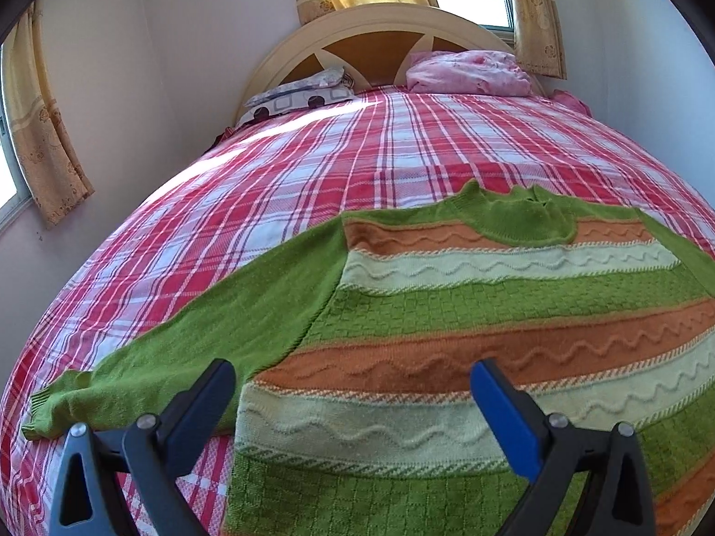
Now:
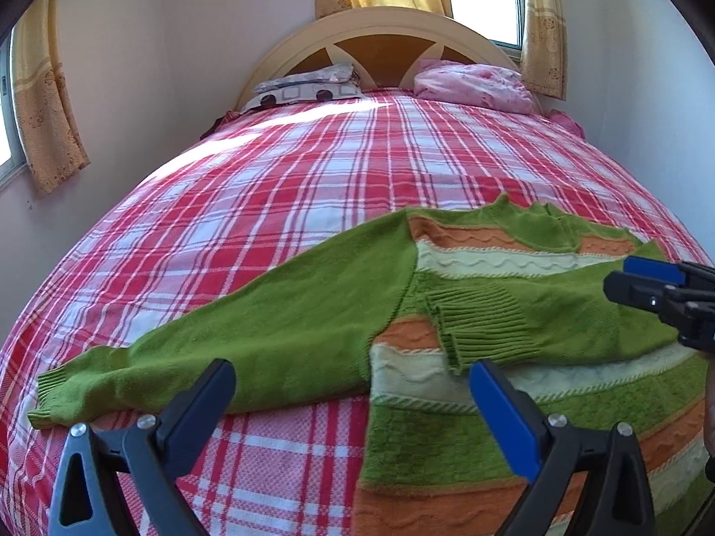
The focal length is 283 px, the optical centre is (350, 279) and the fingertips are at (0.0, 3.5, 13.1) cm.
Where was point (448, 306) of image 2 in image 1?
[366, 331]
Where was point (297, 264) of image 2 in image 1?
[221, 288]
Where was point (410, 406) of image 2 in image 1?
[270, 459]
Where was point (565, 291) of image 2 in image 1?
[540, 296]
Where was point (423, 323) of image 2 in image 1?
[324, 353]
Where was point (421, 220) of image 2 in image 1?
[357, 226]
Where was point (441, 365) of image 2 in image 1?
[322, 413]
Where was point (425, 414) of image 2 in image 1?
[294, 470]
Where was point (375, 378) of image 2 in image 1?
[237, 421]
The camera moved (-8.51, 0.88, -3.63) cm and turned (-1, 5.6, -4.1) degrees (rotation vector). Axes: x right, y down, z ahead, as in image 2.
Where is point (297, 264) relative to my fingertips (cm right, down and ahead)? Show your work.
Match in image 1: (221, 288)
Lens distortion: too large to triangulate
Depth by eye ≈ 25.2 cm
Right of the camera ≈ -4.9 cm
Down from the camera ≈ -1.4 cm
Offset = (right, down, depth) − fingertips = (-4.9, -1.4, 25.2) − (0.0, 3.5, 13.1) = (-4.9, -4.9, 12.1) cm
Would closing now pinch that exact spot? no
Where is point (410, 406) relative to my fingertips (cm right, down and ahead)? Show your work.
Match in image 1: (270, 459)
Lens distortion: too large to triangulate
Depth by eye ≈ 14.3 cm
Right of the camera ≈ 3.3 cm
Down from the camera ≈ 7.0 cm
Offset = (right, down, depth) − fingertips = (3.3, 7.0, 14.3) − (0.0, 3.5, 13.1) = (3.3, 3.5, 1.2) cm
Would closing now pinch that exact spot? no
